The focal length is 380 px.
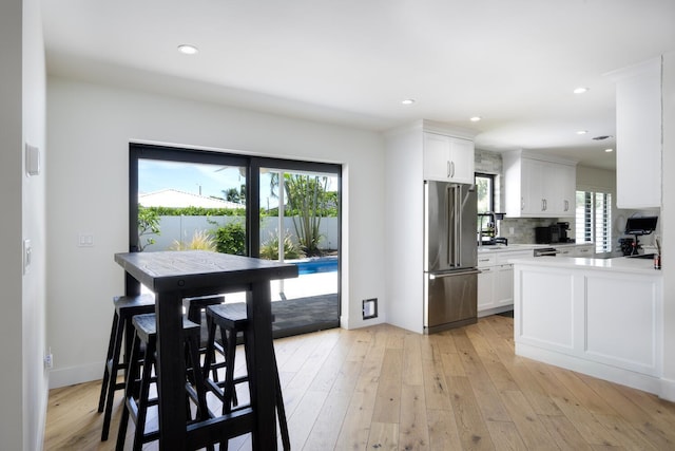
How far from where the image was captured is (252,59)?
2766 millimetres

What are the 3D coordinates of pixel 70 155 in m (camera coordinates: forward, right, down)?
(3.04, -2.13, -0.56)

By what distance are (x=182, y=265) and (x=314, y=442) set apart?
4.32 ft

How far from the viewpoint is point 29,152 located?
1.51m

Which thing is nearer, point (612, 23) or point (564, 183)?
point (612, 23)

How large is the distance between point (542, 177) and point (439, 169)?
118 inches

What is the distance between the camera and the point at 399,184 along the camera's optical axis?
4.72 metres

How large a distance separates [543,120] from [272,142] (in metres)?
3.11

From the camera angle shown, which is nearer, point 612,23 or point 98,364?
point 612,23

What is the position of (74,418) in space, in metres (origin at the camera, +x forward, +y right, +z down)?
(2.50, -1.73, 1.27)

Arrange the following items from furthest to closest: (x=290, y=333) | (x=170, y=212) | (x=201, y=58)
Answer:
(x=290, y=333), (x=170, y=212), (x=201, y=58)

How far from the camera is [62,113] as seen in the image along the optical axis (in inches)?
119

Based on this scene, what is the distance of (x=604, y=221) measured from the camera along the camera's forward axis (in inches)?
326

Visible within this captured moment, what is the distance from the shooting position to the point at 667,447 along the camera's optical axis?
2.12 meters

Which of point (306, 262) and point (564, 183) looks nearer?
point (306, 262)

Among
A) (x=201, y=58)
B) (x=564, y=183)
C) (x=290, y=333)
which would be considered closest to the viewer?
(x=201, y=58)

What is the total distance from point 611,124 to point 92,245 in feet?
18.4

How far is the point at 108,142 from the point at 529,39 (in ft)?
10.8

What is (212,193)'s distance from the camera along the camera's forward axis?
3842 mm

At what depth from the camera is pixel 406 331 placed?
4.54 m

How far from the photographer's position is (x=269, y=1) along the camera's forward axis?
2061 millimetres

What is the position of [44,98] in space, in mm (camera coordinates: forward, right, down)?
(2697, -2074, -897)

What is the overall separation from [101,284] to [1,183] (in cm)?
214
